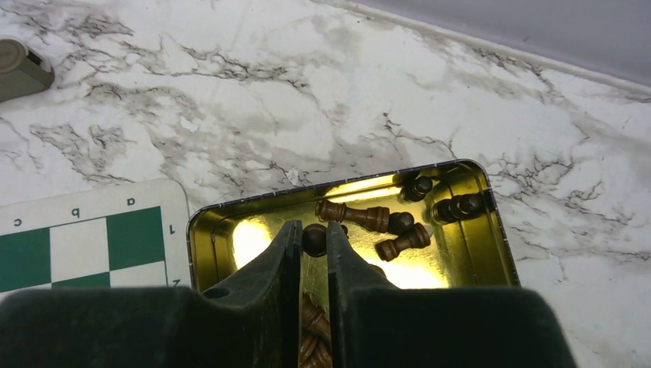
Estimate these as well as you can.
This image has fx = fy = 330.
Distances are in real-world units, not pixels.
<question>Let me check the distance from point (x=229, y=142) to point (x=539, y=66).</question>
<answer>25.3 centimeters</answer>
<question>How far does the camera sit from point (x=229, y=142)?</question>
<answer>24.2 centimeters</answer>
<question>what is distance of point (x=539, y=66) to the camera</question>
<answer>26.7 centimeters</answer>
<question>What is the distance between point (x=230, y=114) and point (x=53, y=162), measured point to point?</question>
<answer>12.8 centimeters</answer>
<question>Estimate how far from the lens point (x=230, y=114) is.</question>
<answer>24.6 centimeters</answer>
<question>Does the gap between the lens and point (x=379, y=196) exceed 35 centimeters? (yes/no)</question>
<answer>No</answer>
<question>What's the z-distance of point (x=264, y=125) from the camera?</question>
<answer>24.6 centimeters</answer>
